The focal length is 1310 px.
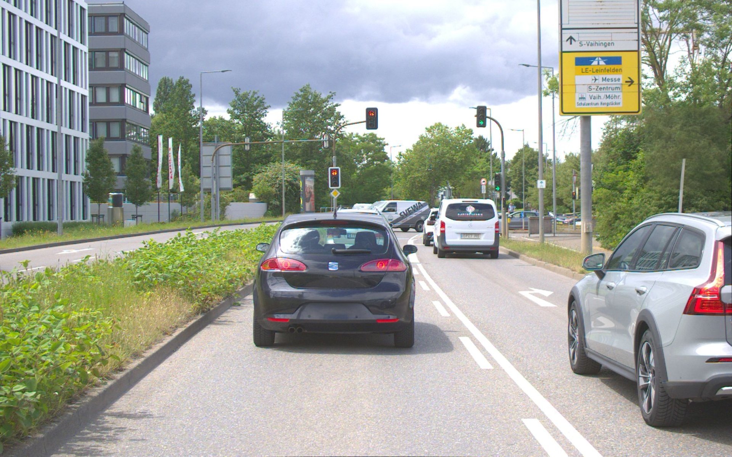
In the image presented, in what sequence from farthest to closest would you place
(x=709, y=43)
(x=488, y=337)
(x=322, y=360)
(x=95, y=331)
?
(x=709, y=43) > (x=488, y=337) > (x=322, y=360) > (x=95, y=331)

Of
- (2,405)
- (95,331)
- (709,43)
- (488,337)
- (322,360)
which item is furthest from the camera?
(709,43)

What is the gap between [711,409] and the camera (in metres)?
8.06

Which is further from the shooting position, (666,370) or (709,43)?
(709,43)

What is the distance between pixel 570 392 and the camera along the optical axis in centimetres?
1084

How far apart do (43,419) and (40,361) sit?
2.35 feet

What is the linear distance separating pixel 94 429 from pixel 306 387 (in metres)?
2.60

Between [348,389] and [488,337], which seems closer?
[348,389]

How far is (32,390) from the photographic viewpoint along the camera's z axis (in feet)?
24.4

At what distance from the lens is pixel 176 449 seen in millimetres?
8233

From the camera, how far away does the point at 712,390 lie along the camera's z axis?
8050 millimetres

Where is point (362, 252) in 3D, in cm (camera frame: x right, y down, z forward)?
(-2, 32, 1466)

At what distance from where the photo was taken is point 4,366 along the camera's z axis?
7661 mm

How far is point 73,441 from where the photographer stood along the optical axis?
8226 mm

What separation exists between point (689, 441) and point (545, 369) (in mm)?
3899

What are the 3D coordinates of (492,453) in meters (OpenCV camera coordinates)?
(0.81, 1.43, 8.17)

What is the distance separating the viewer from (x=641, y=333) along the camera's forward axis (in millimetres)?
9710

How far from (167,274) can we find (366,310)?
14.1 feet

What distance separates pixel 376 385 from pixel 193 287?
6.00m

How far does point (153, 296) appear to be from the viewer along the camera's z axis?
15104mm

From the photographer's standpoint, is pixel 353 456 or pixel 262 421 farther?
pixel 262 421

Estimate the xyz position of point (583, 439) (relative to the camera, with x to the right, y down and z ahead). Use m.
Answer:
(1.46, 1.42, 8.64)

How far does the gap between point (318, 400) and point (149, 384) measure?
5.57ft
